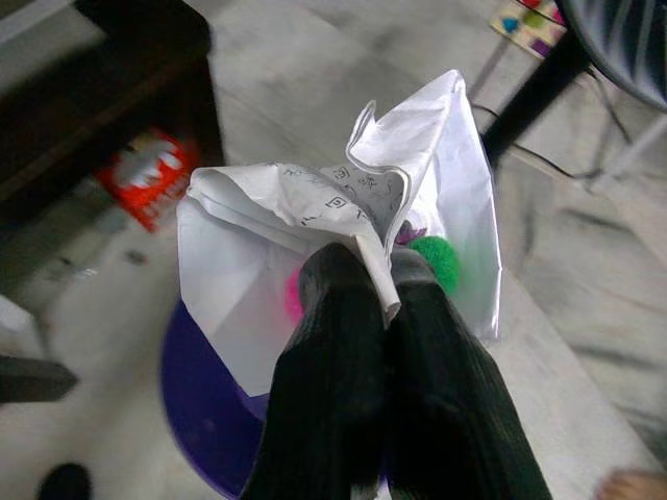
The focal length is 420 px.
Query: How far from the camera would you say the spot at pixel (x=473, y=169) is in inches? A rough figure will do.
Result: That's 5 in.
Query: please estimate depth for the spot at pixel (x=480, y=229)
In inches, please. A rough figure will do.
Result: I'd say 5 in.
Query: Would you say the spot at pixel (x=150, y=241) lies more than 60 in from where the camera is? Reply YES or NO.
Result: NO.
